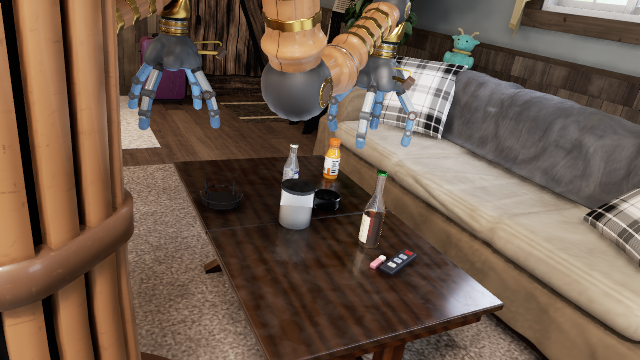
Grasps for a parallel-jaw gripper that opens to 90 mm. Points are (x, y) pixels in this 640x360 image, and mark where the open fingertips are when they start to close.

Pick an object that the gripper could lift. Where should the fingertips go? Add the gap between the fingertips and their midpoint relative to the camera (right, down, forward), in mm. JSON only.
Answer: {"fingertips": [[387, 258], [409, 270]], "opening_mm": 72, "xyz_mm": [214, 230, 1236]}

